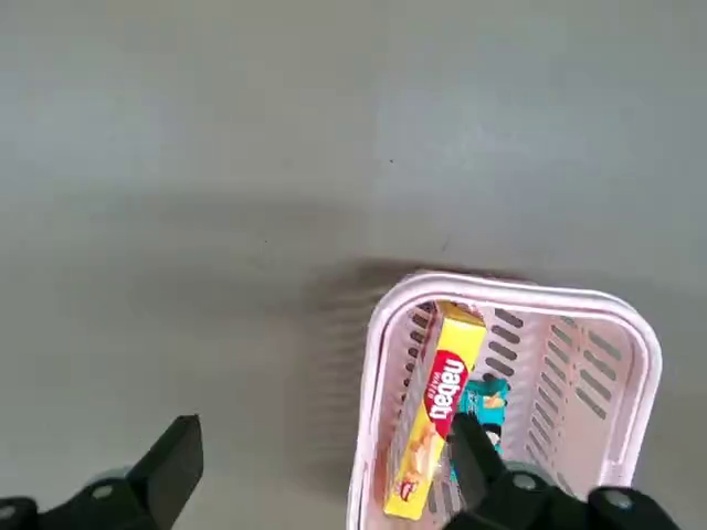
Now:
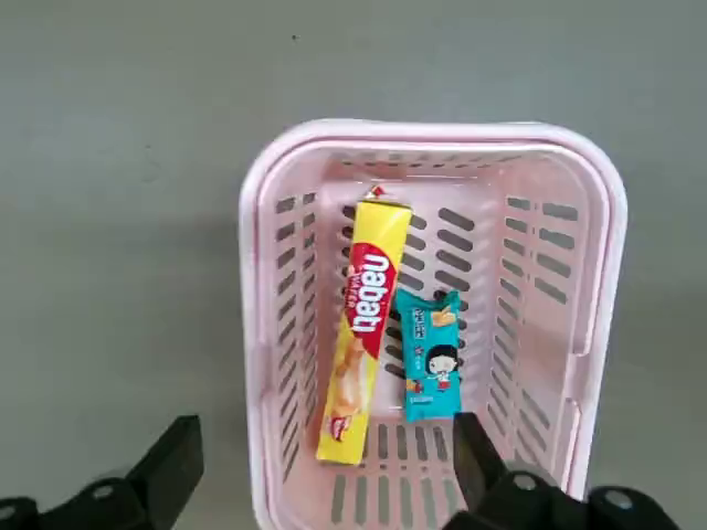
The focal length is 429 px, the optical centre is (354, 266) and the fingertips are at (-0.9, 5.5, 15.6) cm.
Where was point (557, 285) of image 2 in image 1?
[597, 402]
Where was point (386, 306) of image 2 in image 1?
[457, 399]
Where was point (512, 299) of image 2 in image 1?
[553, 395]
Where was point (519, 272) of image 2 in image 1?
[561, 375]
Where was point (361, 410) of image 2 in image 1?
[427, 478]
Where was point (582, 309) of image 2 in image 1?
[619, 430]
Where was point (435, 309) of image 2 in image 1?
[487, 394]
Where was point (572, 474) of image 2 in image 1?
out of view
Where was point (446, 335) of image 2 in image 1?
[494, 415]
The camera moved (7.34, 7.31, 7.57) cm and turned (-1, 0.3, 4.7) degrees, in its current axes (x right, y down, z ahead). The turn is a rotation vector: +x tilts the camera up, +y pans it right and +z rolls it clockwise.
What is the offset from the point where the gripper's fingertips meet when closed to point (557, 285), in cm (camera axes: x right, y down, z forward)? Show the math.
Match in image 1: (597, 402)
Lens distortion: small
With the camera's turn undone = (597, 402) rotated by (1, -0.3, -4.7) degrees = (603, 373)
Shift in y = 373 - 285 = 88 px
Pixels from centre = 373 - 266 = 107 px
Depth = (focal length * move down - pixels from centre * move ahead) / shift = (429 * 7.31 - 107 * 7.57) / 88 = (3135.99 - 809.99) / 88 = 2326 / 88 = 26.4 cm
Right of the camera = (x - centre x) * depth / focal length = (557 - 354) * 26.4 / 429 = 12.5 cm
Down from the camera = (y - centre y) * depth / focal length = (285 - 266) * 26.4 / 429 = 1.2 cm
Offset = (right, down, depth) - fingertips = (12.5, 1.2, 26.4) - (-0.9, 5.5, 15.6) = (13.4, -4.3, 10.8) cm
Between the fingers? no
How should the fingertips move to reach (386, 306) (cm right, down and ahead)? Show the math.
Match in image 1: (457, 399)
Lens distortion: small
With the camera's turn undone = (457, 399) rotated by (1, -0.3, -4.7) degrees = (464, 382)
Shift in x = 464 - 386 = 78 px
Pixels from centre = 464 - 354 = 110 px
Depth = (focal length * move right - pixels from centre * move ahead) / shift = (429 * 7.34 - 110 * 7.57) / 78 = (3148.86 - 832.7) / 78 = 2316.16 / 78 = 29.7 cm
Right of the camera = (x - centre x) * depth / focal length = (386 - 354) * 29.7 / 429 = 2.2 cm
Down from the camera = (y - centre y) * depth / focal length = (306 - 266) * 29.7 / 429 = 2.8 cm
Offset = (right, down, depth) - fingertips = (2.2, 2.8, 29.7) - (-0.9, 5.5, 15.6) = (3.1, -2.7, 14.1) cm
Between the fingers? no
